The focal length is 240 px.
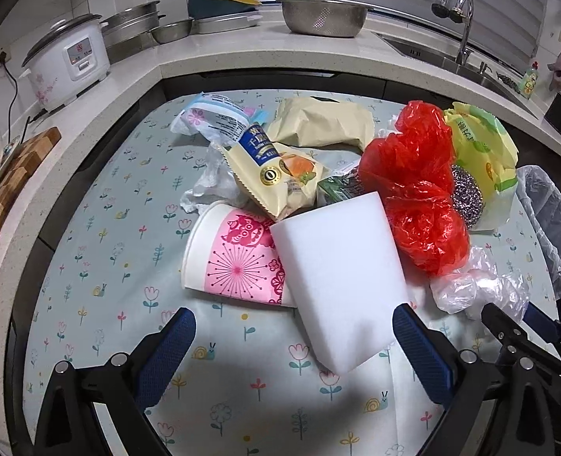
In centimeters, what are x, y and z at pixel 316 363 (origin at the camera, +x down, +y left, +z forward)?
(9.8, -2.5, 15.4)

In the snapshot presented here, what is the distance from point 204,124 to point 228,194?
5.09 inches

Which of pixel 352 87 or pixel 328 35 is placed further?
pixel 328 35

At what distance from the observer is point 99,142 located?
29.6cm

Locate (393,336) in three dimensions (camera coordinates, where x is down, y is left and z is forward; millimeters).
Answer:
(72, -75, 137)

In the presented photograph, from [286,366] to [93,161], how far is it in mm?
392

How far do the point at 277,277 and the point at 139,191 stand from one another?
22.0cm

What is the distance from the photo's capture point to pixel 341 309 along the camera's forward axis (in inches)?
5.04

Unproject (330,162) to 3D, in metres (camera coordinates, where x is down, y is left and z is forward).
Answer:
(-0.077, -0.059, 0.273)

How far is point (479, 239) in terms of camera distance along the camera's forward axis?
8.04 inches

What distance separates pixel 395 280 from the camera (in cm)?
14.0

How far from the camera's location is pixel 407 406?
0.125 meters

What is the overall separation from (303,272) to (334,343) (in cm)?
4.6

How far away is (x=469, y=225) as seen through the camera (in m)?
0.188

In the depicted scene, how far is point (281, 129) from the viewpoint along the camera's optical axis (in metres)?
0.284

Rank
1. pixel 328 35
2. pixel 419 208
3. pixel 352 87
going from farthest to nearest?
pixel 328 35, pixel 352 87, pixel 419 208

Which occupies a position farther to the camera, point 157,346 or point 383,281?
point 383,281

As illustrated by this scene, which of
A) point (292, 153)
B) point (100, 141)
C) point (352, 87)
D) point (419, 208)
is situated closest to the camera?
point (419, 208)

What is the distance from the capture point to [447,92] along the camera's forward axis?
373mm

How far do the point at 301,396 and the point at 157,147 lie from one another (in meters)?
0.362

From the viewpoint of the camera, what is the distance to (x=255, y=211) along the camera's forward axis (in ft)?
0.635

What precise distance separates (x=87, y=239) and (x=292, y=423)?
293 mm

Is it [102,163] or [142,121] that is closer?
[102,163]
